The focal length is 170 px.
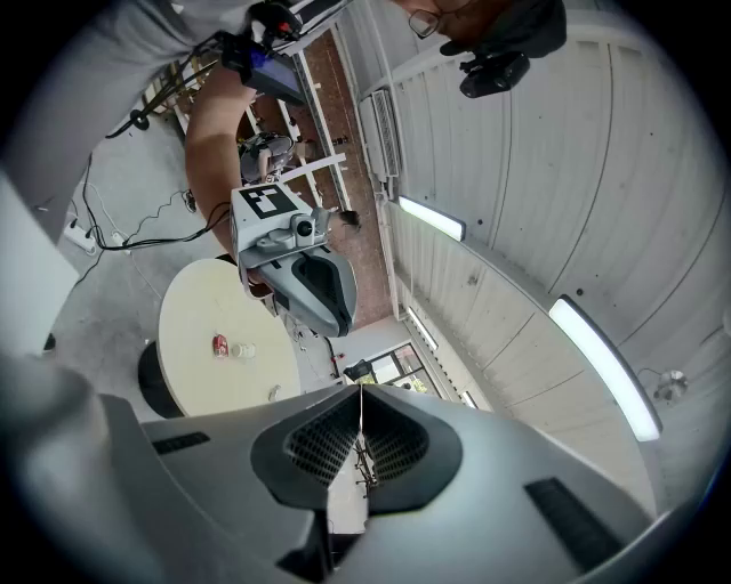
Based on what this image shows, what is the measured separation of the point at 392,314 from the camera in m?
6.173

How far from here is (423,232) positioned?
9.385ft

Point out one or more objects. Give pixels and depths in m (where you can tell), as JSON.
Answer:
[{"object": "table", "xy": [194, 363]}, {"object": "red can", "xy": [221, 343], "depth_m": 0.637}]

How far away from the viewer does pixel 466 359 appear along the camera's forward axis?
9.214 feet

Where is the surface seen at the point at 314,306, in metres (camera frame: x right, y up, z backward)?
(-0.039, -0.007, -0.145)

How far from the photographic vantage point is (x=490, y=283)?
182.6 cm

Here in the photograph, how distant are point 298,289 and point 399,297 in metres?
5.259

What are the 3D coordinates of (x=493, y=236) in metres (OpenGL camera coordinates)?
(1.405, 0.646, -1.504)

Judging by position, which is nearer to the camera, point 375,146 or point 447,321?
point 375,146

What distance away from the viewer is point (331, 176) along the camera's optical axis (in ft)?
9.040

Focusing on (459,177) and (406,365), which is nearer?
(459,177)

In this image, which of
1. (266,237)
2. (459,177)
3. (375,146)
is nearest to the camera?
(266,237)

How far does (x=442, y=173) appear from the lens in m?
1.766

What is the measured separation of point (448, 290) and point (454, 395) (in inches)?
122.08

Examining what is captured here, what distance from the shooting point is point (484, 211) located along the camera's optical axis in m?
1.475

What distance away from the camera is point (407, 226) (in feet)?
10.911

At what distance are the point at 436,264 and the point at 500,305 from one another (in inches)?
53.55

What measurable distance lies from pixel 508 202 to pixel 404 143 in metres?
1.843
